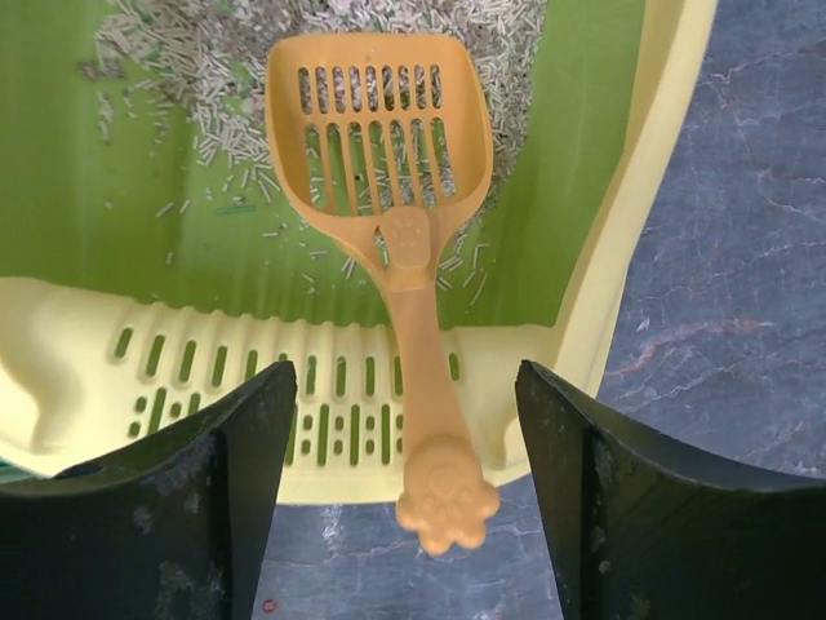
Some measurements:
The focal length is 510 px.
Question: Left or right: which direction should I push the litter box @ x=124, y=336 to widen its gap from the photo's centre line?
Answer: left

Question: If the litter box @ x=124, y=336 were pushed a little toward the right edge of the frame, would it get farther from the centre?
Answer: no

